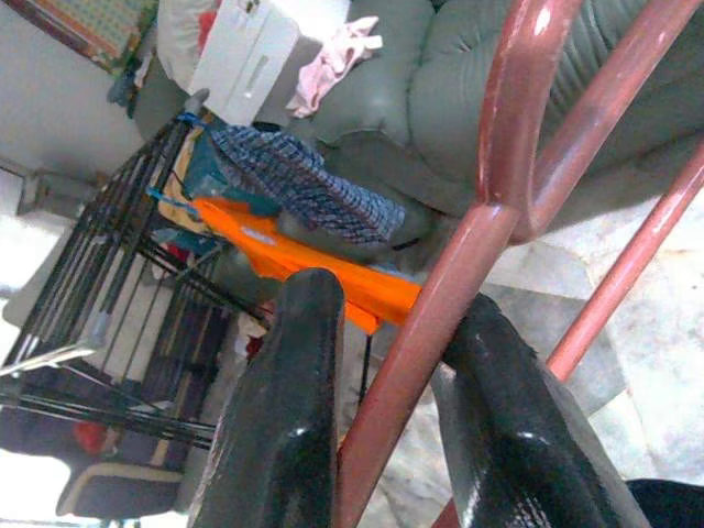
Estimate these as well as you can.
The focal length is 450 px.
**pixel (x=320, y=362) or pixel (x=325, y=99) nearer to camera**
Pixel (x=320, y=362)

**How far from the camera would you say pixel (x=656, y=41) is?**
3.9 inches

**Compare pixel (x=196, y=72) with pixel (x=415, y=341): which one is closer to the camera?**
Pixel (x=415, y=341)

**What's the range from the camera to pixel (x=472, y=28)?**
37.7 inches

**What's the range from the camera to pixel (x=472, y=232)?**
3.0 inches

